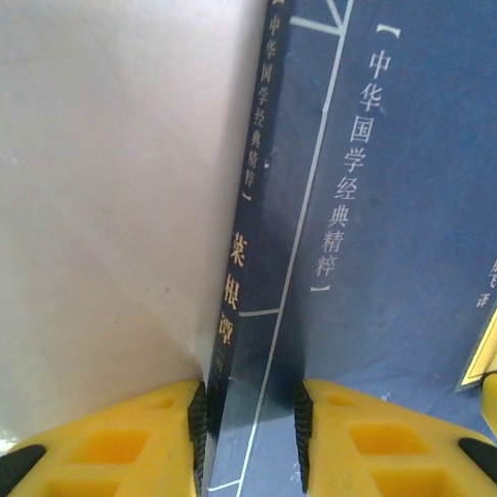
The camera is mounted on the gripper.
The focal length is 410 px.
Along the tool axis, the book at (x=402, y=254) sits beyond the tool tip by 1.0 centimeters.
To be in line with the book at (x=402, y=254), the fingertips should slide 3.2 centimeters right.
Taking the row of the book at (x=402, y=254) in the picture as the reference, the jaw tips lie below it.
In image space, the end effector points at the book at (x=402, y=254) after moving up.
